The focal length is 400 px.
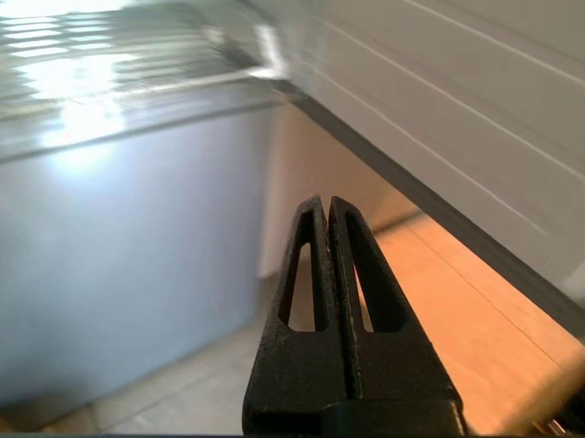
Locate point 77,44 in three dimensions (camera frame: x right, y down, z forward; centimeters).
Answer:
(-29.4, -23.9, 54.6)

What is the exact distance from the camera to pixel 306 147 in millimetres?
846

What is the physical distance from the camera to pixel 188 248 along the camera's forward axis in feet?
2.700

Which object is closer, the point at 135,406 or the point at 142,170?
the point at 142,170

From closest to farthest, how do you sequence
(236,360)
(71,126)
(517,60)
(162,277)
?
1. (517,60)
2. (71,126)
3. (162,277)
4. (236,360)

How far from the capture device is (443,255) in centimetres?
156.8

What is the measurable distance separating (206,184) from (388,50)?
0.444 m

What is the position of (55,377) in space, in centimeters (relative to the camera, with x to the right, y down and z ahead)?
(-50.4, 33.6, 84.4)

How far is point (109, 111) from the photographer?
1.830 feet

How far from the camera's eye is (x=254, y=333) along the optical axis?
1226 mm

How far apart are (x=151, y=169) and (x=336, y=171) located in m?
0.452

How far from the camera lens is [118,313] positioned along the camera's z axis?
83.0 cm

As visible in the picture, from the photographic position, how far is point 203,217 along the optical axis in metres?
0.793

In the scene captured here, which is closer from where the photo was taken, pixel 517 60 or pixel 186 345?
pixel 517 60

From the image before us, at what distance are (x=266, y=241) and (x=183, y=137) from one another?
38.2 centimetres

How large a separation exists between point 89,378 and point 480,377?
109.7 cm

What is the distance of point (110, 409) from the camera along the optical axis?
1015mm
